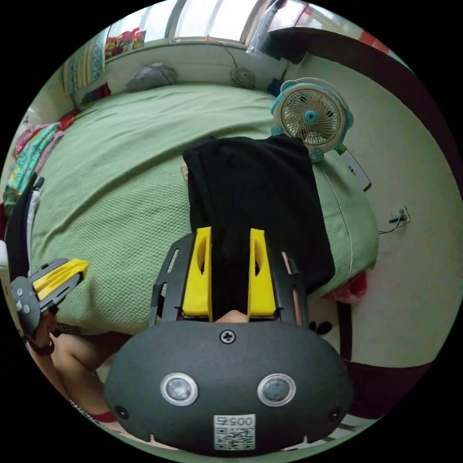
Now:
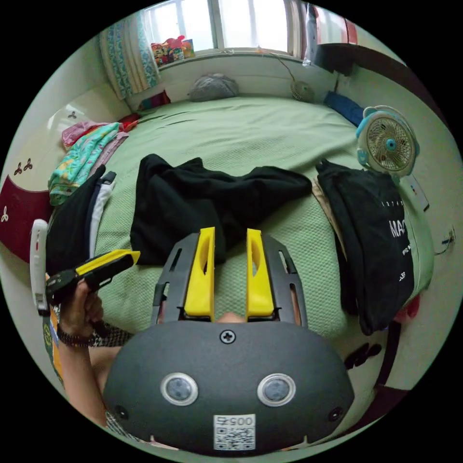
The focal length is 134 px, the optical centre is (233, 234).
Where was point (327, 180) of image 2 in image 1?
[193, 156]
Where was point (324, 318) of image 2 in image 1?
hidden
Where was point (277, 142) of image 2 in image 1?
[173, 127]
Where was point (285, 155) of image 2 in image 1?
[174, 139]
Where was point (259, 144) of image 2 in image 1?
[154, 132]
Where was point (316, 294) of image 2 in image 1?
hidden
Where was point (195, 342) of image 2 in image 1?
on the gripper
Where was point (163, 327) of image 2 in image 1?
on the gripper
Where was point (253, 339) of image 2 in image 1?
on the gripper
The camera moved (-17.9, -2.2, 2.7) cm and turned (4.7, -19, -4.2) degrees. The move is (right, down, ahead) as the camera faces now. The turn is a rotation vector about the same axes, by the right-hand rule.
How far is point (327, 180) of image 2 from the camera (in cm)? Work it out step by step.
Match in image 1: (193, 156)
Lens distortion: too large to triangulate
Depth ≈ 22.4 cm
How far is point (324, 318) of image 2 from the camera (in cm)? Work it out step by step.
Match in image 1: hidden, so can't triangulate
Depth ≈ 16.8 cm
